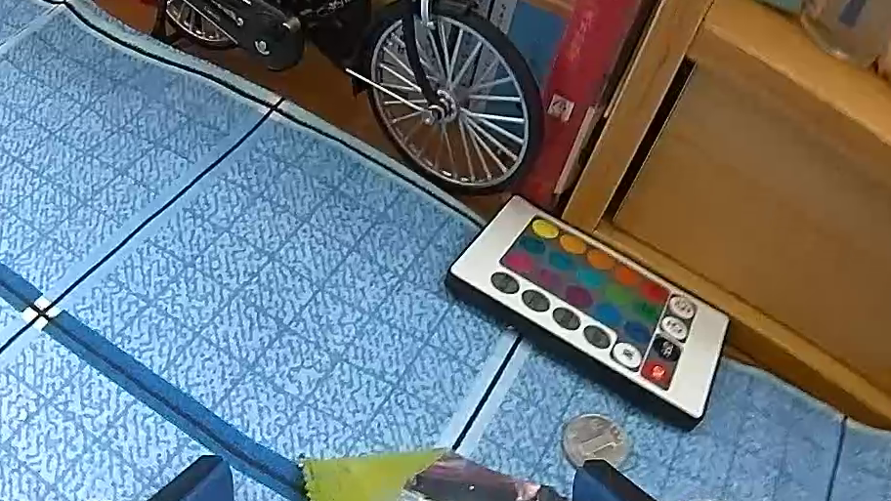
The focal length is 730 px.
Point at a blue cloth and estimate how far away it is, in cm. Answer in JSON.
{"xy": [42, 188], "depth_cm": 20.4}
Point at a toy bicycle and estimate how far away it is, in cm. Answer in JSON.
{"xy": [335, 3], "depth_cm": 22.2}
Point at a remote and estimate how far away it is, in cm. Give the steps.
Position in the image: (594, 306)
Opposite edges: (480, 234), (715, 373)
Apparent size = sqrt((715 - 480)**2 + (373 - 234)**2) = 273 px
True size ~ 8.3 cm
Distance from the camera = focal length * true size / apparent size = 730 * 8.3 / 273 = 22.2 cm
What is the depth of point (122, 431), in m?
0.16
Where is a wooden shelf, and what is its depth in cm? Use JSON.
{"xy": [853, 267], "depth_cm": 19.4}
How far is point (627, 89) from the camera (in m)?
0.20
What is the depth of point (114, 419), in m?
0.17
